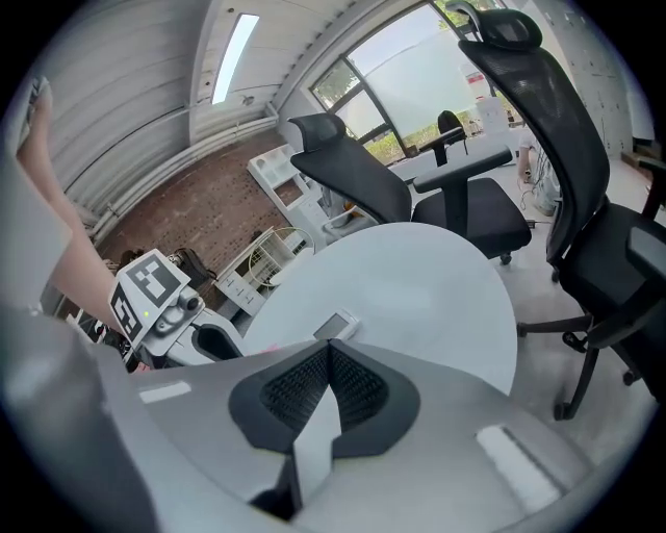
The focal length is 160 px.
From the viewpoint of this photo, the spot at (x=239, y=254) is 2.34 meters away.
The remote at (x=335, y=326) is at a depth of 0.20 meters.
The distance separating the spot at (x=332, y=126) and the remote at (x=335, y=326) is roughly 0.82 meters.
Looking through the camera, the spot at (x=365, y=250) is about 0.33 meters away.
The spot at (x=216, y=267) has a depth from the camera of 2.32 meters.
